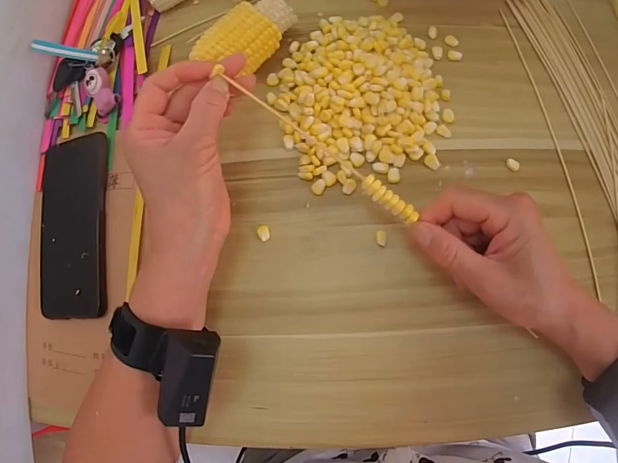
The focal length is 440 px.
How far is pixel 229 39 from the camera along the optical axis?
31.6 cm

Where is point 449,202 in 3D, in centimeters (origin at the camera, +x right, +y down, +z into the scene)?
(8.9, -1.9, 27.1)

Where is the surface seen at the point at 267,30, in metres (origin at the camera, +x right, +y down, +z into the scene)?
(-0.033, -0.160, 0.324)

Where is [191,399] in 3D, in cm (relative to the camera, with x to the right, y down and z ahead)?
(-7.2, 10.2, 24.9)

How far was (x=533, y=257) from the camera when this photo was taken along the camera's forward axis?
9.69 inches

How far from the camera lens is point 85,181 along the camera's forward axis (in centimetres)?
34.6

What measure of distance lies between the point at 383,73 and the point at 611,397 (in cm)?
28.7

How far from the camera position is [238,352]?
1.064 ft

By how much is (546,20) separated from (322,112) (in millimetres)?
244

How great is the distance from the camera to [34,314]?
1.123 ft

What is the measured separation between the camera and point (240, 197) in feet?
1.140

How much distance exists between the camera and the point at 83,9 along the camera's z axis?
0.378m

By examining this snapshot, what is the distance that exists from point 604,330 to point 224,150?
0.322 meters

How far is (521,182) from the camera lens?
326mm

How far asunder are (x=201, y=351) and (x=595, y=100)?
15.03 inches

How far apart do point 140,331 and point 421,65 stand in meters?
0.291

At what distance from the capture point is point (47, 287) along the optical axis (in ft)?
1.110
